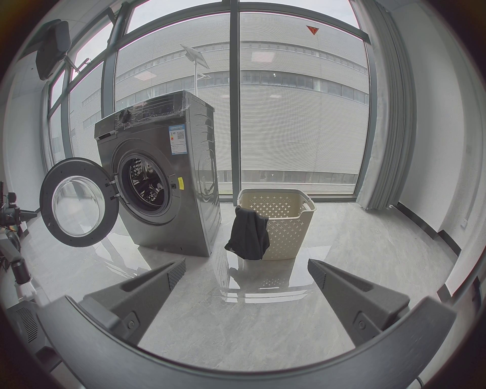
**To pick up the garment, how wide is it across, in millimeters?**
187 mm.

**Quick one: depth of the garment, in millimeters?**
555 mm.

